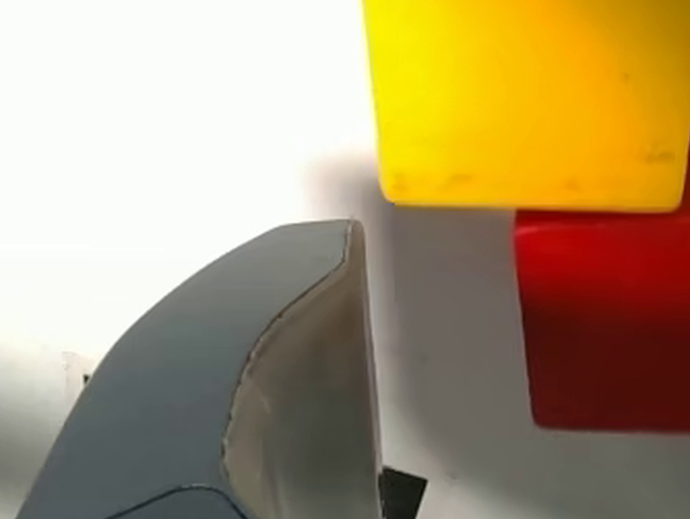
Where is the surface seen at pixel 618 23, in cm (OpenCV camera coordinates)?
(3.2, -2.8, 9.6)

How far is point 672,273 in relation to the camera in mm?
111

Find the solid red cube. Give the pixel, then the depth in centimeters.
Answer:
(672,323), 11.5 centimeters

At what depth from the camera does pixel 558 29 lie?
0.322 feet

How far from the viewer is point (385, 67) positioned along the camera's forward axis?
0.106m

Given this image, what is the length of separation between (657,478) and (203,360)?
0.139 m

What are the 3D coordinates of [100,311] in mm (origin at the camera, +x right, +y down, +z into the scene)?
(-62, 13, 205)

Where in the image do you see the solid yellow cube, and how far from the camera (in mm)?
(548, 54), 100 mm

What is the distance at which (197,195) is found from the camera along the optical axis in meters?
0.176

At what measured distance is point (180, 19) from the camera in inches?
6.07

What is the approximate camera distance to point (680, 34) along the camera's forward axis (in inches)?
3.73

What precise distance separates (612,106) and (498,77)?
0.048ft

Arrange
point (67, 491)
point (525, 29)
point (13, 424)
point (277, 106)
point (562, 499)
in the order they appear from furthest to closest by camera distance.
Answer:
point (13, 424) → point (562, 499) → point (277, 106) → point (525, 29) → point (67, 491)

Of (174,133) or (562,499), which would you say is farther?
(562,499)

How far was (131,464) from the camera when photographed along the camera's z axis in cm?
7.8

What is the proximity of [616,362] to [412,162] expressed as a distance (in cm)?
4.4

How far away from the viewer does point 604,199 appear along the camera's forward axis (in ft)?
0.355

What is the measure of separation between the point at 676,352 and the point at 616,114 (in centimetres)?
3.9
